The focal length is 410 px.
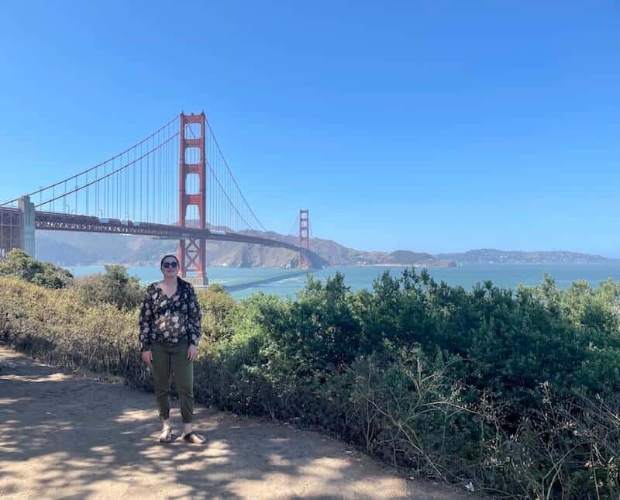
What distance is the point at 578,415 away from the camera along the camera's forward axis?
2789 millimetres

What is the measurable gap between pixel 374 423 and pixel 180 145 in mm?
42571

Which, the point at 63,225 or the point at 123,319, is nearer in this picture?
the point at 123,319

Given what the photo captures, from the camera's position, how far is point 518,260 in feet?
243

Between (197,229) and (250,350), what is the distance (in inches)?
1209

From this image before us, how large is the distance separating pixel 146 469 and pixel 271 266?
62850 millimetres

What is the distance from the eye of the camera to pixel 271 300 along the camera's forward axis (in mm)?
4523

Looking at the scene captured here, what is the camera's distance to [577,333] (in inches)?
133

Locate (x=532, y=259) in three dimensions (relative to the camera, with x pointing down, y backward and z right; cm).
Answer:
(175, -7775, 4171)

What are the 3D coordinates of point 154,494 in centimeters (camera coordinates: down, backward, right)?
(135, -228, -86)

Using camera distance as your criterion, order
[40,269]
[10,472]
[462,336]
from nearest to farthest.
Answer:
[10,472] → [462,336] → [40,269]

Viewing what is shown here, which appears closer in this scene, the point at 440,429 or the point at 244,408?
the point at 440,429

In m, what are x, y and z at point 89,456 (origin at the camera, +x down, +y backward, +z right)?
(1.34, -2.68, -1.43)

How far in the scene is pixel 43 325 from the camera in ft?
19.7

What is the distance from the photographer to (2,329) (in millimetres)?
6531

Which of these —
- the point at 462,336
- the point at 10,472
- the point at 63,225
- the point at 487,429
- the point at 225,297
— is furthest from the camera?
the point at 63,225

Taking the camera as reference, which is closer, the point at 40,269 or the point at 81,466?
the point at 81,466

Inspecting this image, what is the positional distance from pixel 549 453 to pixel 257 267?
66.4 meters

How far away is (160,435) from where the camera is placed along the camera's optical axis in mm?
3059

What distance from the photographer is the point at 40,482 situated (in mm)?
2357

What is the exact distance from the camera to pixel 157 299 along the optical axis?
302cm

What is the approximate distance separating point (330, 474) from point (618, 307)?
3.67 meters

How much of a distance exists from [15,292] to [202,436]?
6.47 m
